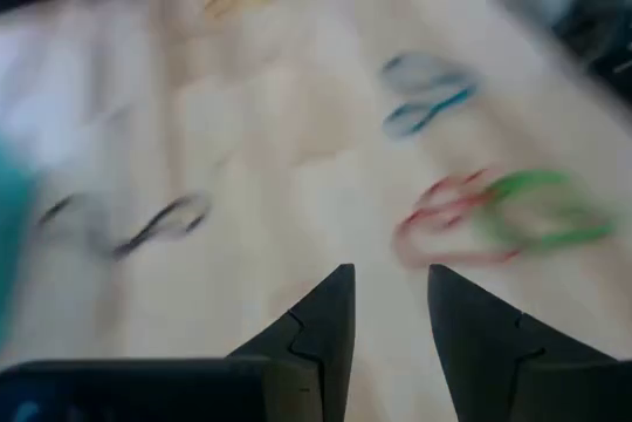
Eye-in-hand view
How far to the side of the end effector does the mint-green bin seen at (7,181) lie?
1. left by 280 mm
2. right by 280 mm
1
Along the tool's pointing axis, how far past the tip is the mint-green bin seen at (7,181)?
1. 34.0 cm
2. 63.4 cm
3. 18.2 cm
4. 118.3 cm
3
